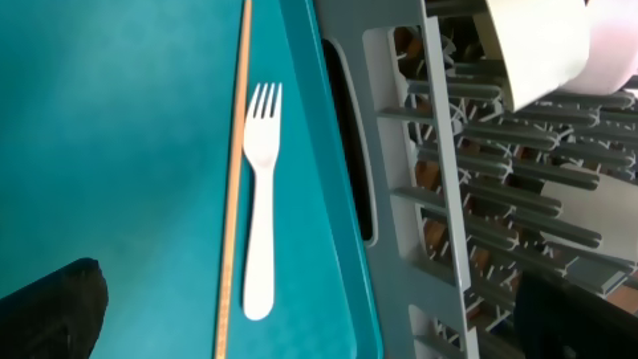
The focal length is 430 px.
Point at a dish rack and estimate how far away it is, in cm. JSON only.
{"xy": [438, 307], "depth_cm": 27.5}
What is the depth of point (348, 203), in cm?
30.8
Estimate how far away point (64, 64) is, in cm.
22.2
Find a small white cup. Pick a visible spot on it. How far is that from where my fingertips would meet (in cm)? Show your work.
Where the fingertips would meet: at (307, 282), depth ≈ 9.5 cm
Small white cup: at (621, 209), depth ≈ 34.5 cm
Forward = object depth - fingertip depth = 34.5 - 9.5 = 25.0 cm
Right of the fingertips ≈ 25.1 cm
Down from the fingertips ≈ 3.1 cm
Straight-line distance = √(forward² + right² + down²) = √(25.0² + 25.1² + 3.1²) = 35.6 cm
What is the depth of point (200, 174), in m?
0.265
